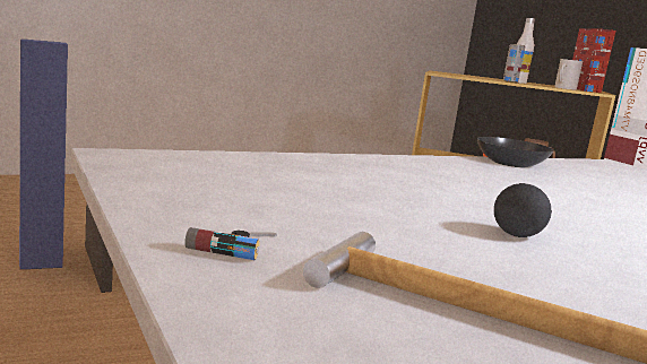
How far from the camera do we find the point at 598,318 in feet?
1.688

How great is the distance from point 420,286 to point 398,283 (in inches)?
0.78

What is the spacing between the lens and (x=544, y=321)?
52.1 cm

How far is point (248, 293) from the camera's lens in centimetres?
52.9

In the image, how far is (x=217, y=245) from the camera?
59.8 cm

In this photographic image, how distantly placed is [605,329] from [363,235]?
0.230m

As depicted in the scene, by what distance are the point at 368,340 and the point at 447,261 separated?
0.225 meters

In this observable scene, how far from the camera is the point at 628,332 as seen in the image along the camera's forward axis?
0.500 meters

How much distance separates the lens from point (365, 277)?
1.932 ft

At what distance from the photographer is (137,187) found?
80.2 cm

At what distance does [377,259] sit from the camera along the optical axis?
0.584m

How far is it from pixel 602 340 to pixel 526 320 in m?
0.056

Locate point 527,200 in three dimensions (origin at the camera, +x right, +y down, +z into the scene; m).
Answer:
(0.240, 0.023, 0.769)

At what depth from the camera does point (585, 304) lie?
610 millimetres

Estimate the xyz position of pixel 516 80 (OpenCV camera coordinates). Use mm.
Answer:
(690, -363, 2338)

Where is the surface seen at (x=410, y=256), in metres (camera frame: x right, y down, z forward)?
(0.091, 0.079, 0.679)
